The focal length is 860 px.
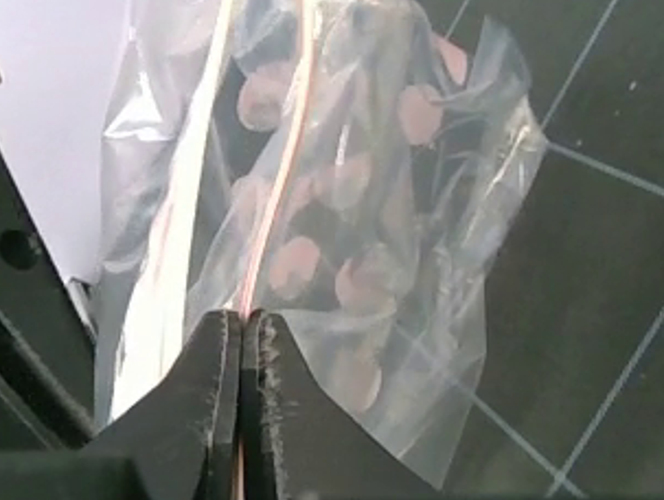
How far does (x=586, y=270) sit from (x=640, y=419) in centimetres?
6.5

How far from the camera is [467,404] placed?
36.7 centimetres

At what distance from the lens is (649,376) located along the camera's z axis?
12.04 inches

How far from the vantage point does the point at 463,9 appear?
0.468 metres

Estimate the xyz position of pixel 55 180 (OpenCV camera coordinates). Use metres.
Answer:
(-0.262, -0.065, 0.792)

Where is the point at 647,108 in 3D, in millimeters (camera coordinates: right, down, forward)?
(123, -56, 346)

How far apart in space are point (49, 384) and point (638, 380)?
21.5cm

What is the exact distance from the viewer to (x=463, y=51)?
1.484 feet

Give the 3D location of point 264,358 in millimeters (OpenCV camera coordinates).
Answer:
(-9, 15, 116)

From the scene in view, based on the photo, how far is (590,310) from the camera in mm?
335

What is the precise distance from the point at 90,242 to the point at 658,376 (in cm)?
63.2

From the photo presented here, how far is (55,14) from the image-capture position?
736 mm

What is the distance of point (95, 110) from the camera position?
0.782 meters

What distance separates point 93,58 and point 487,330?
52.4cm

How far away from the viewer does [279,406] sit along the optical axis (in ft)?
0.318

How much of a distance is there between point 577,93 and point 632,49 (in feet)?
0.094

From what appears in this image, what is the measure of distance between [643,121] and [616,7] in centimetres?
6.3

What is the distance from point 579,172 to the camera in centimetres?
36.3
